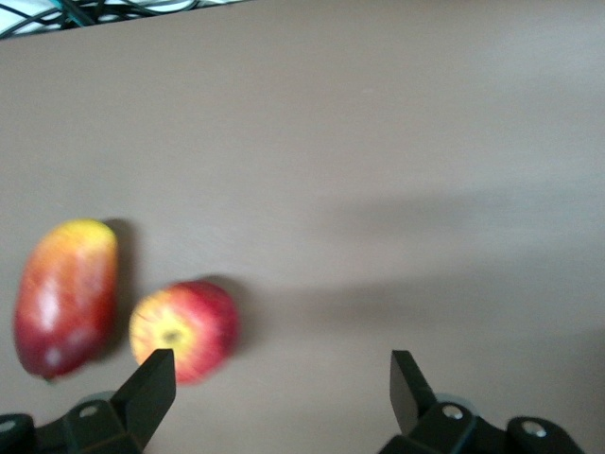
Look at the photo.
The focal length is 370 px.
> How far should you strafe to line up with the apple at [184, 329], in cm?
It's 6.9cm to the left.
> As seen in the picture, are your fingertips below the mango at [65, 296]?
Yes.
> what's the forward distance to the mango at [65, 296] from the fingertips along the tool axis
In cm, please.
9.1cm.
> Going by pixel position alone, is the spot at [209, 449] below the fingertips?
Yes.
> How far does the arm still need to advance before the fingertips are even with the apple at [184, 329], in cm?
Close to 7.5cm.
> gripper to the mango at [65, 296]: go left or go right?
That's left.
